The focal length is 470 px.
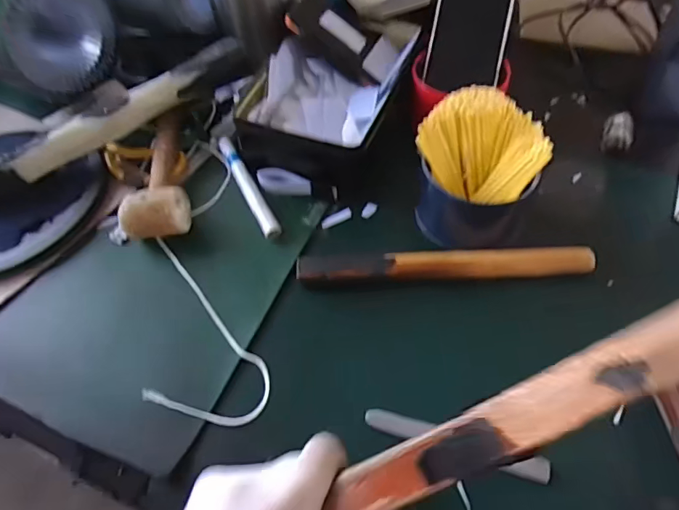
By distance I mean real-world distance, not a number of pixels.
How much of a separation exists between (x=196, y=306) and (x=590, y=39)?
545 millimetres

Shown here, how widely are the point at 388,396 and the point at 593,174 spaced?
1.000 ft

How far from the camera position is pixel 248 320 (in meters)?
0.406

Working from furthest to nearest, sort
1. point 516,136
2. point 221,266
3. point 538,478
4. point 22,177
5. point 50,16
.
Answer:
point 50,16 → point 22,177 → point 221,266 → point 516,136 → point 538,478

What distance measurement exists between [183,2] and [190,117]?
0.158m

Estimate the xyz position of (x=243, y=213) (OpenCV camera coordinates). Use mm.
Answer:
(-96, -41, 472)

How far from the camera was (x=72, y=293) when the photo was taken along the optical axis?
45.4 centimetres

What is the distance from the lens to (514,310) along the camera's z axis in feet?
1.498

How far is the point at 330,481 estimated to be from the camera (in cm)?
25.9

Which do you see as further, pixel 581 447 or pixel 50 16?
pixel 50 16

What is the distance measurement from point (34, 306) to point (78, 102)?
11.22 inches

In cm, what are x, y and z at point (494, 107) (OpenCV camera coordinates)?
(13.2, -12.5, 39.8)

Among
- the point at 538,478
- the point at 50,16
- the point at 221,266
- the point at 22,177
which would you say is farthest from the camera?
the point at 50,16

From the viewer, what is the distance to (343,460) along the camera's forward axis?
10.57 inches

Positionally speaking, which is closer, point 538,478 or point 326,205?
point 538,478

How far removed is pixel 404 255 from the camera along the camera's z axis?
1.385ft

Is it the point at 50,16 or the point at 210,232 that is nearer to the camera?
the point at 210,232

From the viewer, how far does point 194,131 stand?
56.1cm

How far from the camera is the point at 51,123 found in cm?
59.2

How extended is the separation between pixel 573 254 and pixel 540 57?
1.086ft

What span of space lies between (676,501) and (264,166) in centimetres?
43.9

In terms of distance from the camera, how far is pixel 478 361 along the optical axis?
0.449 meters

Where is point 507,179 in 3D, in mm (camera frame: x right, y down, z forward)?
(143, -64, 398)
